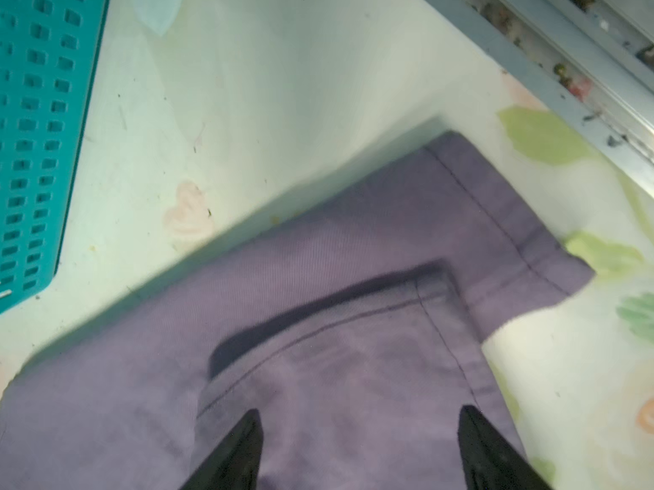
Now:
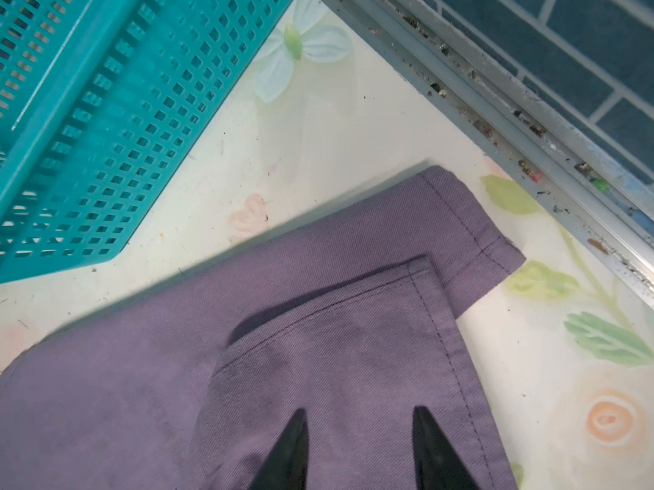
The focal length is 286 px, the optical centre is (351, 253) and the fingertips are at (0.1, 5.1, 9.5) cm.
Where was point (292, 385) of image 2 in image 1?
[289, 413]
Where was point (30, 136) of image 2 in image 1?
out of view
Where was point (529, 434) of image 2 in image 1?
[561, 433]
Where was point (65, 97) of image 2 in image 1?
out of view
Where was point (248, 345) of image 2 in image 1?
[229, 381]
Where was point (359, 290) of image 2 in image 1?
[354, 313]
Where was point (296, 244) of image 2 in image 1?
[264, 258]
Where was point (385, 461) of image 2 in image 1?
[400, 478]
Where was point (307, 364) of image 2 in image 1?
[303, 393]
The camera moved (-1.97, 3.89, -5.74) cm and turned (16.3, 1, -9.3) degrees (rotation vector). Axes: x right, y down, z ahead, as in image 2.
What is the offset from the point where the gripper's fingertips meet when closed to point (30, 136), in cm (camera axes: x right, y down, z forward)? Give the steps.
Match in image 1: out of view, so can't triangulate
Depth ≈ 14.4 cm
Right of the camera ≈ -16.3 cm
Down from the camera ≈ -5.5 cm
Offset = (right, down, depth) - fingertips = (-16.3, -5.5, 14.4) - (0.1, 5.1, 9.5) = (-16.4, -10.6, 4.9) cm
Between the fingers? no
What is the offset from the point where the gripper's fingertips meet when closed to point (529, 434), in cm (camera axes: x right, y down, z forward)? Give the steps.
Match in image 1: (561, 433)
Lens distortion: small
Without the rotation = (561, 433) rotated by (-16.3, -1, 9.3) degrees = (566, 618)
Disparity in y = 618 - 434 = 184 px
Pixels from centre = 618 - 253 = 365 px
Depth = (focal length * move down - pixels from centre * move ahead) / disparity = (286 * 3.89 - 365 * (-5.74)) / 184 = (1112.54 - (-2095.1)) / 184 = 3207.64 / 184 = 17.4 cm
Right of the camera ≈ 10.8 cm
Down from the camera ≈ 10.3 cm
Offset = (right, down, depth) - fingertips = (10.8, 10.3, 17.4) - (0.1, 5.1, 9.5) = (10.7, 5.2, 7.9) cm
Between the fingers? no
